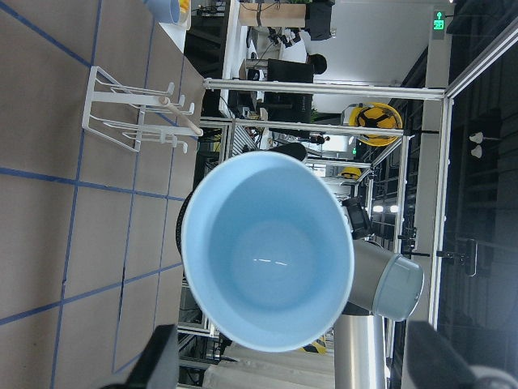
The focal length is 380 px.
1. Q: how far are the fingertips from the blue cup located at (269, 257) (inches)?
2.0 inches
